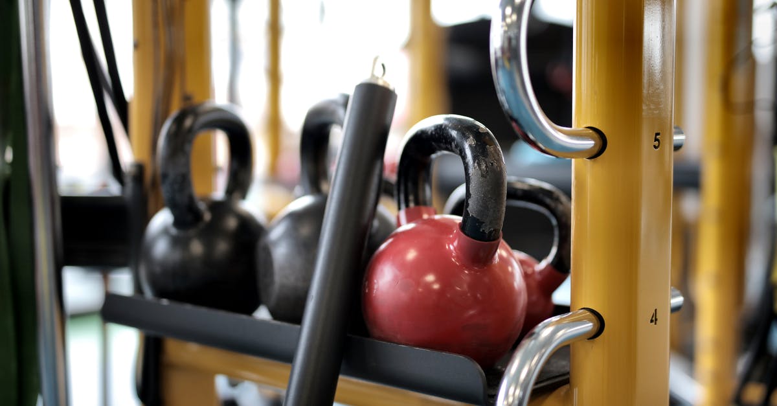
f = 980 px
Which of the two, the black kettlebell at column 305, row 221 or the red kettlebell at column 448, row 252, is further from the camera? The black kettlebell.
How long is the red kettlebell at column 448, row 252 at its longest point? 24.6 cm.
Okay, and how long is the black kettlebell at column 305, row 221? 28.3 cm.
